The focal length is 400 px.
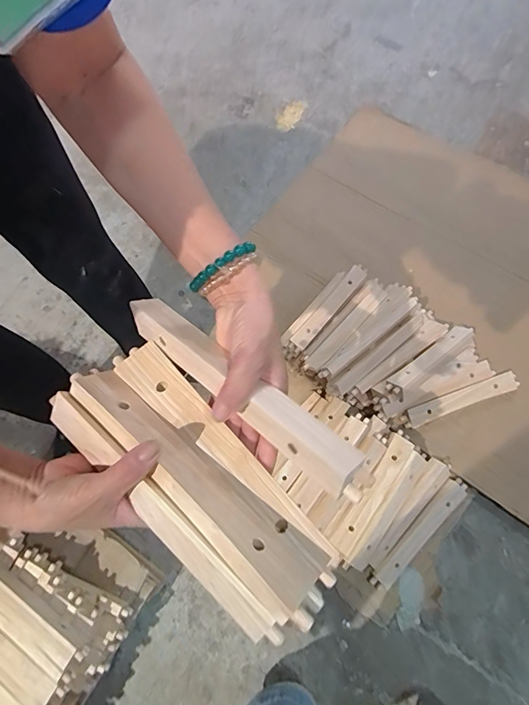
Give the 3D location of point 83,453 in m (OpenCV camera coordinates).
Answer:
(-0.155, 0.087, 0.342)

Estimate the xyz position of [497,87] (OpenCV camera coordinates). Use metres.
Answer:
(0.700, -0.795, 1.203)

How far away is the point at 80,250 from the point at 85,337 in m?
0.53

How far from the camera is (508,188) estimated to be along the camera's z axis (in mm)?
1067

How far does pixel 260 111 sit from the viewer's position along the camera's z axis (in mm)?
1240

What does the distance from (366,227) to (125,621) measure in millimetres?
1028

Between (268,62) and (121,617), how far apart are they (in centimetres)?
157.0

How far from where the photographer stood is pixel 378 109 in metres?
1.19

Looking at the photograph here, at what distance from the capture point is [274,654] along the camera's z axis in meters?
0.76

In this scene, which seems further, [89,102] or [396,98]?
[396,98]

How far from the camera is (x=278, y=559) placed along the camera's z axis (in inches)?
11.39

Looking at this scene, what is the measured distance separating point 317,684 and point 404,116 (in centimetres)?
143.5

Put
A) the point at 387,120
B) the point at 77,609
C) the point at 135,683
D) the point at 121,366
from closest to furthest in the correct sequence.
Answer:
the point at 121,366 < the point at 77,609 < the point at 135,683 < the point at 387,120

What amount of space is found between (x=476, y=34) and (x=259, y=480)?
1.58m

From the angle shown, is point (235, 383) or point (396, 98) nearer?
point (235, 383)

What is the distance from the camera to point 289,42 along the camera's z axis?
134.4 cm

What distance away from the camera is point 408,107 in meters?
1.21

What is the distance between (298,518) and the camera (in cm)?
32.4

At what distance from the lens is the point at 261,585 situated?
27.3cm

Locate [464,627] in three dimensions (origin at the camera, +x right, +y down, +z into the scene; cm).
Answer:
(37.5, 51.6, 75.0)

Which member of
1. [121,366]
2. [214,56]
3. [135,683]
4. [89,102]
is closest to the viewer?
[89,102]

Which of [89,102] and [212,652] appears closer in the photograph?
[89,102]

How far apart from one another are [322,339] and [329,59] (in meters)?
1.00
